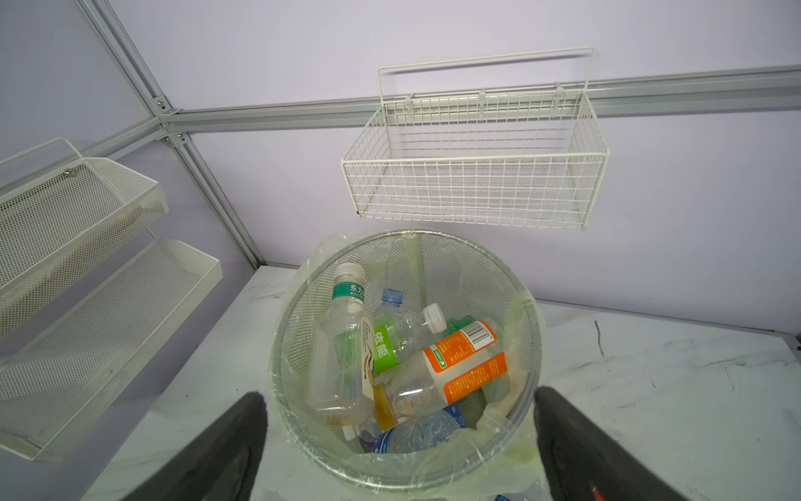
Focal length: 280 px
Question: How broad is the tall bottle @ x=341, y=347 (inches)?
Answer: 2.5 in

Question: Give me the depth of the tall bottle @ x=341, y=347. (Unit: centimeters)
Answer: 28.7 cm

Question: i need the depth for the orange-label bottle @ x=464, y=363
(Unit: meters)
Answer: 0.293 m

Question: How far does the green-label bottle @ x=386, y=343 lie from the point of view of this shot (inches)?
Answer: 13.0 in

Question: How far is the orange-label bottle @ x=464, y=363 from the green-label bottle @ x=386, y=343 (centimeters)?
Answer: 9.2 cm

